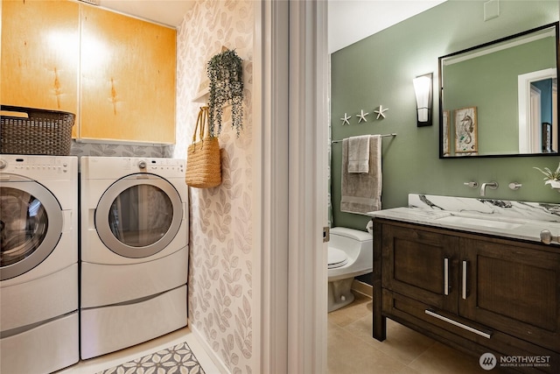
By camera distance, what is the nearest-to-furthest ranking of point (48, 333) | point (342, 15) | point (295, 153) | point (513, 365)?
point (295, 153)
point (513, 365)
point (48, 333)
point (342, 15)

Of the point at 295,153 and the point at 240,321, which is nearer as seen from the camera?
the point at 295,153

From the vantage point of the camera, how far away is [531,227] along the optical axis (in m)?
1.44

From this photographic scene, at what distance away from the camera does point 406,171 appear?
2.32m

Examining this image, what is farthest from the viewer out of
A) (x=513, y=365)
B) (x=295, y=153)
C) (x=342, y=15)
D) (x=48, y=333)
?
(x=342, y=15)

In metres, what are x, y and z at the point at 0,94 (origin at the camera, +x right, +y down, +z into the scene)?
(-1.64, -0.54, 1.72)

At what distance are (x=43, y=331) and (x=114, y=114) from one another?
1.40 meters

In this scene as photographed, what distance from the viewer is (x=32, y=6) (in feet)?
5.90

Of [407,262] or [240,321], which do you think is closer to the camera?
[240,321]

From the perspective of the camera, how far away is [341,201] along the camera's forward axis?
2.70 meters

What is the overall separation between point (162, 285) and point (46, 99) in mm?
1393

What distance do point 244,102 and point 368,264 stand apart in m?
1.71

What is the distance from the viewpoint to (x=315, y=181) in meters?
1.11

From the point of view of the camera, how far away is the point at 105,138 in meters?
2.06

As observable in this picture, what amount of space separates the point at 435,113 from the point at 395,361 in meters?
1.67

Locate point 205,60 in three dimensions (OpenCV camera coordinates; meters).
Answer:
(-0.45, -0.77, 1.78)

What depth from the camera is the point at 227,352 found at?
5.01 feet

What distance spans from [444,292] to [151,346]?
1.78m

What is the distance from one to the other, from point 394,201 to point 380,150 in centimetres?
44

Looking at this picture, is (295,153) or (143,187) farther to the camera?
(143,187)

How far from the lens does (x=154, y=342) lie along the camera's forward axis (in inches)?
75.0

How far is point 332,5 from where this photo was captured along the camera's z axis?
210cm

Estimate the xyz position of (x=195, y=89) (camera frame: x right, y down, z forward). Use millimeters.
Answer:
(-560, -644, 1936)
